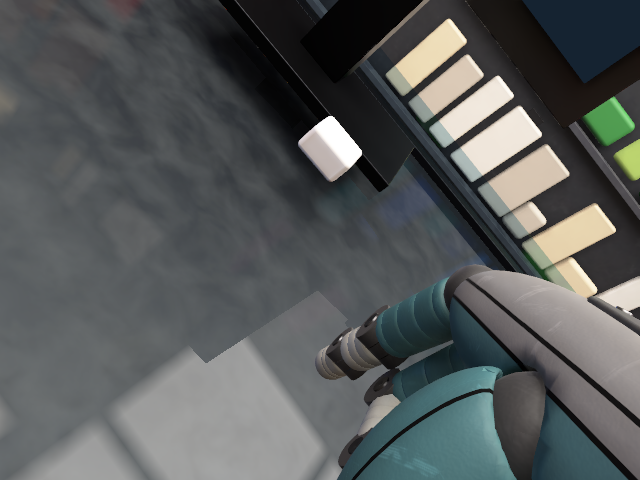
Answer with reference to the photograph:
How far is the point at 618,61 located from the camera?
497 mm

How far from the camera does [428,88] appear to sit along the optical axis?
2.012 m

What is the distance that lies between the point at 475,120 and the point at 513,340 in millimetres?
2053

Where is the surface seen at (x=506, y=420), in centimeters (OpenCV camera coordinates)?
(2.5, 2.4, 7.2)

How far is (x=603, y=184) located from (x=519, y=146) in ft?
1.103

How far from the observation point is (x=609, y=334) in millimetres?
74

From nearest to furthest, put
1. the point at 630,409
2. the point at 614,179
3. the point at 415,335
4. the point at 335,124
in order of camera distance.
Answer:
the point at 630,409 → the point at 415,335 → the point at 335,124 → the point at 614,179

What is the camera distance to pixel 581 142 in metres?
1.881

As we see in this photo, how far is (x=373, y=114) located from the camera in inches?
24.73

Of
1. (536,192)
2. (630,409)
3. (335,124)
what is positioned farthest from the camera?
(536,192)

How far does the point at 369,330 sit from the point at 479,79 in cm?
197.6

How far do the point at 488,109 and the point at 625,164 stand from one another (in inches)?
20.48

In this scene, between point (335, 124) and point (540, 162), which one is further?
point (540, 162)

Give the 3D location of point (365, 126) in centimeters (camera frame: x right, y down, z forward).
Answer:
(5.1, -12.7, 59.3)

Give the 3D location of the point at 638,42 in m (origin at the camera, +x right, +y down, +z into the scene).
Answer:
(0.284, -0.176, 0.472)

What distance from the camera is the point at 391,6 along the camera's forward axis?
535mm

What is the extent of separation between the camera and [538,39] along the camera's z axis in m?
0.511

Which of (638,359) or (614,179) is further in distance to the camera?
(614,179)

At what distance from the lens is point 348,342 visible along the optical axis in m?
0.160

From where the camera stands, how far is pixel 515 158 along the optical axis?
2033 millimetres

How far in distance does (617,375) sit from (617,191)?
2180mm

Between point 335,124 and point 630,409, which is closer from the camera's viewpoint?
point 630,409
